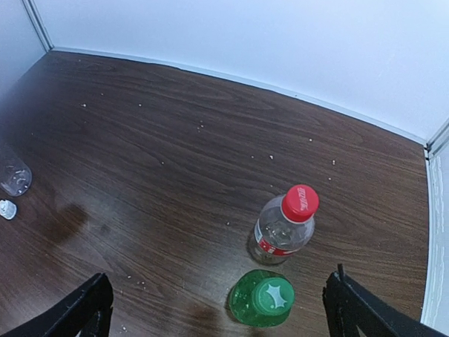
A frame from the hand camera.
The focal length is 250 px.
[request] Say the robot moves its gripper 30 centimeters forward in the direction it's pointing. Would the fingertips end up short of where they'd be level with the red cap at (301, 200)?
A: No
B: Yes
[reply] A: No
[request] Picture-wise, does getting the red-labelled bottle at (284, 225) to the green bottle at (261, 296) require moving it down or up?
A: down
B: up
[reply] A: down
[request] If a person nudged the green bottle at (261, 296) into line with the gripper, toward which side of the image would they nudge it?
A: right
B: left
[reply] B: left
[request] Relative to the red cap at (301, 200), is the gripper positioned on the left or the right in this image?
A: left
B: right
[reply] A: left
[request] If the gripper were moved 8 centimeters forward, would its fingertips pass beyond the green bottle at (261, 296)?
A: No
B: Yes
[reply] B: Yes
